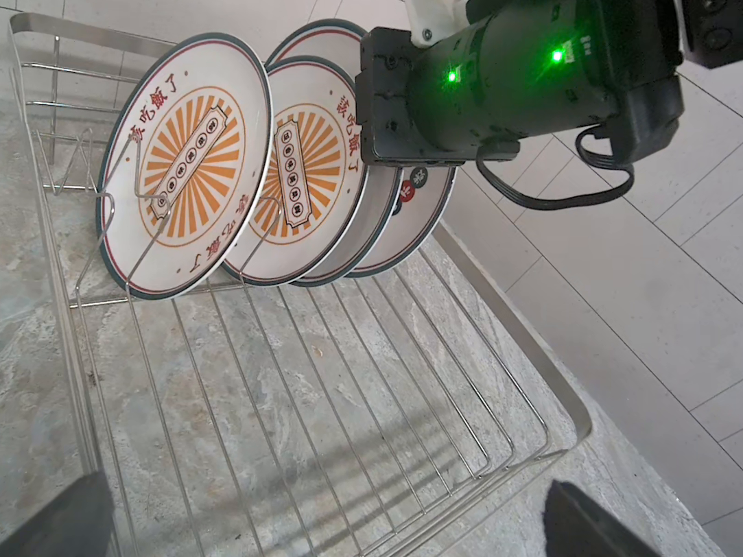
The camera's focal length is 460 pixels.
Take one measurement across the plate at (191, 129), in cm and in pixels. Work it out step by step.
Physical span ≈ 17.9 cm
Opposite edges: (142, 297), (227, 35)
Span in the image = sqrt((227 - 142)^2 + (297 - 35)^2) = 275 px
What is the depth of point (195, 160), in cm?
32.8
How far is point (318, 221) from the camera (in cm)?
35.7
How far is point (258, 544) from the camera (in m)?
0.275
